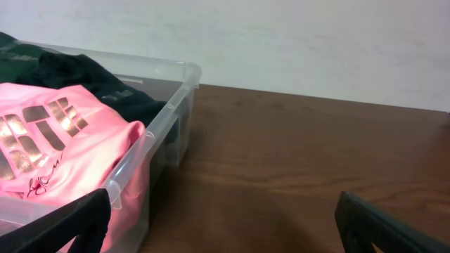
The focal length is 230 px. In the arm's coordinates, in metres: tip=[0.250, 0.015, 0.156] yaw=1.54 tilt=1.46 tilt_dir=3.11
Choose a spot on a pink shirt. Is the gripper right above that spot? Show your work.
Pink shirt: at (57, 133)
Going straight down, the gripper lands: below the image
Gap right in the image ≈ -0.154 m
Gap up in the image ≈ 0.111 m
Image right, in the arm's axes = (cos(yaw), sin(yaw)) = (cos(1.54), sin(1.54)) = (0.031, 1.000)
Image up, in the arm's axes = (-sin(yaw), cos(yaw)) = (-1.000, 0.031)
Move = gap right × image right + gap up × image up = -0.154 × (0.031, 1.000) + 0.111 × (-1.000, 0.031) = (-0.116, -0.151) m
New position = tip + move = (0.250, 0.015) + (-0.116, -0.151) = (0.134, -0.136) m
Distance to move = √((-0.116)² + (-0.151)²) = 0.190 m
Lined up (within 0.02 m)? 0.190 ≥ 0.02, so no
